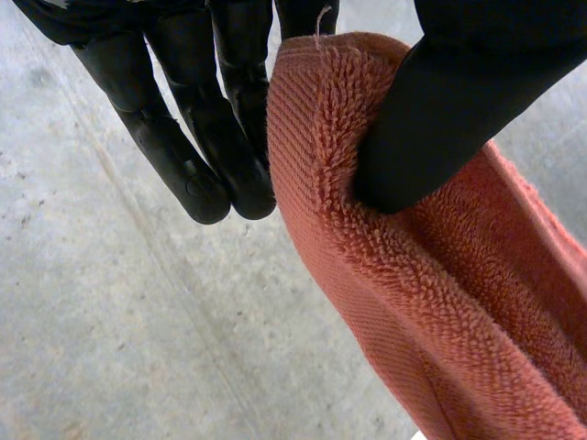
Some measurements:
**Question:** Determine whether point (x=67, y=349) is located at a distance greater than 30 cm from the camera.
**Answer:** yes

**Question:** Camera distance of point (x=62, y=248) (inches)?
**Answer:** I'd say 25.6 in.

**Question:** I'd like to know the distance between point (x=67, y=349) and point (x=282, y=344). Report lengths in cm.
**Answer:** Roughly 38.9 cm.

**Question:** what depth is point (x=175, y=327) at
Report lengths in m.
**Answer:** Its depth is about 0.679 m.

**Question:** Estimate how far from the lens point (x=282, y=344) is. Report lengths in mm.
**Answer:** Maybe 737 mm.

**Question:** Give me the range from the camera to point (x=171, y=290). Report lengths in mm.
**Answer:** Point (x=171, y=290) sits about 691 mm away.

